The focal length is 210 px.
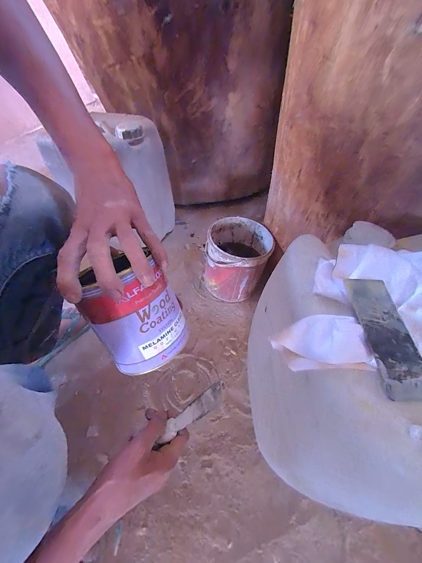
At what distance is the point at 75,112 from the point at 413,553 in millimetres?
818

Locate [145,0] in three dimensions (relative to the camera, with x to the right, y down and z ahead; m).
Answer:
(-0.139, -0.601, 0.457)

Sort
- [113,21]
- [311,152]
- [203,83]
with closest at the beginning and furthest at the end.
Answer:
[311,152]
[113,21]
[203,83]

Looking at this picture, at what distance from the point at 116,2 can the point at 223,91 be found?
0.343 meters

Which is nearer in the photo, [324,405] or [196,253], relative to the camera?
[324,405]

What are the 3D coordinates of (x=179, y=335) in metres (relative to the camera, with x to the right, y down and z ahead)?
(-0.041, 0.071, 0.279)

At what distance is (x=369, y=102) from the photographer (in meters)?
0.283

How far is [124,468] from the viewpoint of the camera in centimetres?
26.0

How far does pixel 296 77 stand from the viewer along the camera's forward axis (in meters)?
0.383

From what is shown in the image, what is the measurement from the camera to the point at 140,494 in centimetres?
25.9

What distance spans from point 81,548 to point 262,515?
31.3 cm

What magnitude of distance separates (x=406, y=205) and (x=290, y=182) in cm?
22.1

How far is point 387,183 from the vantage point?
299 mm

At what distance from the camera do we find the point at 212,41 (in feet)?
1.919

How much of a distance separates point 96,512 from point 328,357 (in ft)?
0.974

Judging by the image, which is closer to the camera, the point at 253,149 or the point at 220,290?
the point at 220,290

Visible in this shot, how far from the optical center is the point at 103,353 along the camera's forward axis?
1.815ft

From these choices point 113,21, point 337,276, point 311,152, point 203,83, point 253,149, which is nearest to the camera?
point 337,276

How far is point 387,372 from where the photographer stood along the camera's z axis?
0.152 meters

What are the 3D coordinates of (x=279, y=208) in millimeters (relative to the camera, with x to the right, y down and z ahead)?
(171, -181, 530)

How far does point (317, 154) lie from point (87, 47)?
676 millimetres

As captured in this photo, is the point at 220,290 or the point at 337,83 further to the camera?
the point at 220,290

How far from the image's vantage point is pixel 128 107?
67.8 centimetres
